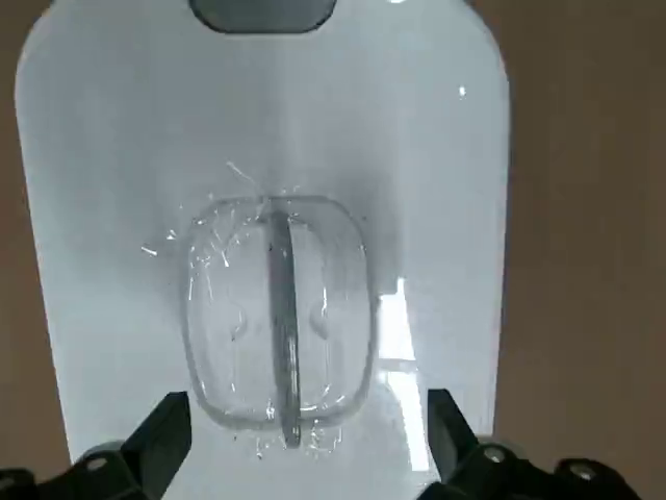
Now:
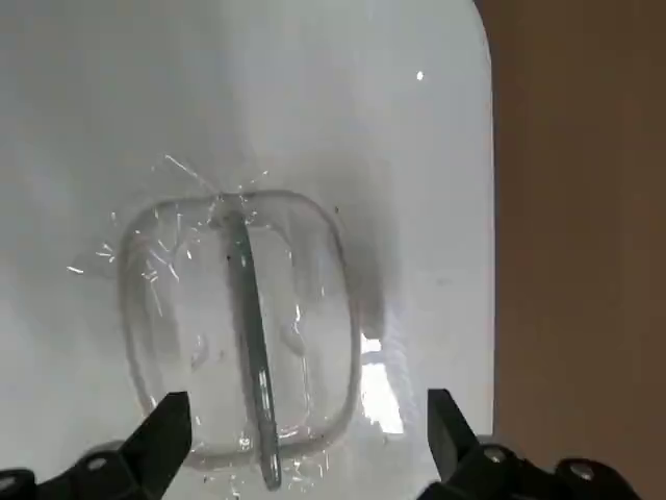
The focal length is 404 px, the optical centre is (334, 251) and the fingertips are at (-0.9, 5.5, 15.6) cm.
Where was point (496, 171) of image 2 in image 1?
[508, 188]
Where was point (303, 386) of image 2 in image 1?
[325, 366]
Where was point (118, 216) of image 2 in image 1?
[185, 209]
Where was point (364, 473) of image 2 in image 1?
[372, 450]
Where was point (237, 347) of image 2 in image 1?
[272, 326]
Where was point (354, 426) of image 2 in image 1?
[366, 407]
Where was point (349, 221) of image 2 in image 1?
[374, 226]
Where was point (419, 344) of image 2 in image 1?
[426, 338]
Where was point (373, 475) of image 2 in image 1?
[380, 453]
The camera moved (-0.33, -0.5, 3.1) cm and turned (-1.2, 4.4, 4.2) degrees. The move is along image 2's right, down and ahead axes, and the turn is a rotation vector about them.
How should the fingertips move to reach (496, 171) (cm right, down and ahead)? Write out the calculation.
Same point in image 1: (508, 188)
Lens distortion: small
Without the rotation = (508, 188) rotated by (1.2, -4.4, -4.2) degrees = (468, 170)
Disparity in x = 468 − 496 = -28 px
Pixels from centre = 468 − 334 = 134 px
Depth = (focal length × move right − pixels from centre × move ahead) / disparity = (404 × (-0.33) − 134 × 3.1) / (-28) = (-133.32 − 415.4) / (-28) = -548.72 / (-28) = 19.6 cm
Right of the camera = (x − centre x) × depth / focal length = (496 − 334) × 19.6 / 404 = 7.9 cm
Down from the camera = (y − centre y) × depth / focal length = (171 − 251) × 19.6 / 404 = -3.9 cm
From the fingertips = (right, down, depth) − fingertips = (7.9, -3.9, 19.6) − (-0.9, 5.5, 15.6) = (8.8, -9.4, 4.0) cm
If I closed now, would that point be between the fingertips? no
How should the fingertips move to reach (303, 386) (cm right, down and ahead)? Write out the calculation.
Same point in image 1: (325, 366)
Lens distortion: small
Without the rotation = (325, 366) rotated by (1.2, -4.4, -4.2) degrees = (302, 359)
Disparity in y = 359 − 386 = -27 px
Pixels from centre = 359 − 251 = 108 px
Depth = (focal length × move down − pixels from centre × move ahead) / disparity = (404 × (-0.5) − 108 × 3.1) / (-27) = (-202 − 334.8) / (-27) = -536.8 / (-27) = 19.9 cm
Right of the camera = (x − centre x) × depth / focal length = (303 − 334) × 19.9 / 404 = -1.5 cm
Down from the camera = (y − centre y) × depth / focal length = (386 − 251) × 19.9 / 404 = 6.6 cm
From the fingertips = (right, down, depth) − fingertips = (-1.5, 6.6, 19.9) − (-0.9, 5.5, 15.6) = (-0.6, 1.1, 4.3) cm
If I closed now, would that point be between the fingertips? no
